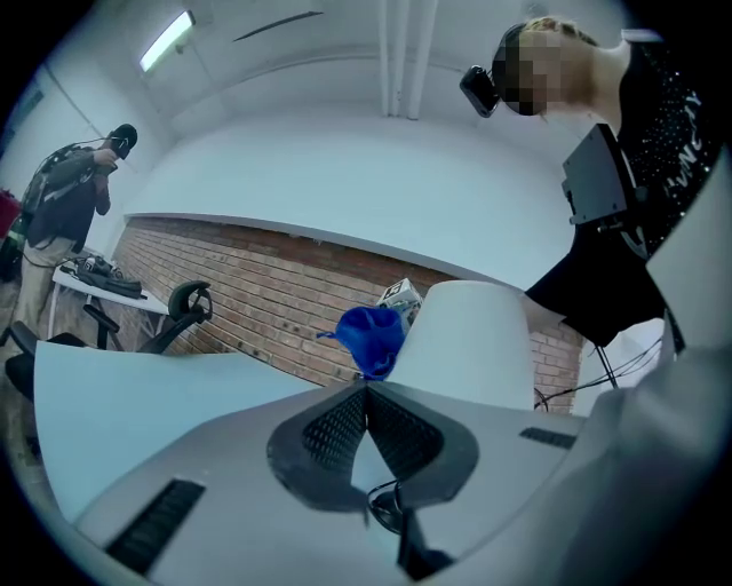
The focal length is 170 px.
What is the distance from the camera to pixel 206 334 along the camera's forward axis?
0.786 meters

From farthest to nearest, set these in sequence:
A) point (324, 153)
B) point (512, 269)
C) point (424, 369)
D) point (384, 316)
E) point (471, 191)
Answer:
point (324, 153), point (471, 191), point (512, 269), point (384, 316), point (424, 369)

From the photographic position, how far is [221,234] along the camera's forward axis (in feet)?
3.183

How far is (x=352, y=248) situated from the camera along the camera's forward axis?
89.8cm

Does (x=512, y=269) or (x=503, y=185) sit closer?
(x=512, y=269)

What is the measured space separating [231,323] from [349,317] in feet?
2.963

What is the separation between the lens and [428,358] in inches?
6.91

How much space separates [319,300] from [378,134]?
126.9cm

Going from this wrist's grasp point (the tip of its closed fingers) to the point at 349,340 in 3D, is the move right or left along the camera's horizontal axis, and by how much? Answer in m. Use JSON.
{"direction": "left", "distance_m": 0.030}

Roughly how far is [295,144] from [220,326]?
4.452 feet

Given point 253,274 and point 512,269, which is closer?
point 512,269

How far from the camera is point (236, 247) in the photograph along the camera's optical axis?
93.3 centimetres

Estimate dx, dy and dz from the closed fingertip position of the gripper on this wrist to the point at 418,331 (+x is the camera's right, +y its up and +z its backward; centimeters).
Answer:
(5.9, 0.6, -10.2)

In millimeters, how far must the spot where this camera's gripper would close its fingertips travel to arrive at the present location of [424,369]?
87

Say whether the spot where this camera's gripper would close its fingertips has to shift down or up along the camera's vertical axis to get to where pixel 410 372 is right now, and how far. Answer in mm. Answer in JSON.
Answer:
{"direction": "down", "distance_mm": 34}

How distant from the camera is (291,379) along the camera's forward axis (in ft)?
2.251

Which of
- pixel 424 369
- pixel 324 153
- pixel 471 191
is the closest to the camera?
pixel 424 369

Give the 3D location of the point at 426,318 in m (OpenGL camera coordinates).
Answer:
(0.077, -0.031, -0.212)

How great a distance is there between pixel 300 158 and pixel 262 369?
4.208ft

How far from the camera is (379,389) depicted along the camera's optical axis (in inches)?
3.74

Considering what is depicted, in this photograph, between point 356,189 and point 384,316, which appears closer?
point 384,316

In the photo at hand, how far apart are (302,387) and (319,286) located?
47.2cm

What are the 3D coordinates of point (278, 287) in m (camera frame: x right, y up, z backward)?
(-0.456, 0.035, -0.851)

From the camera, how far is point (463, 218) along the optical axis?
78.1 centimetres

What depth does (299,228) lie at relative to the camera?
0.819m

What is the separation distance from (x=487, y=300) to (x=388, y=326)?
0.131 meters

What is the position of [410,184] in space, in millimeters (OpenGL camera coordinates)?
(245, 606, -846)
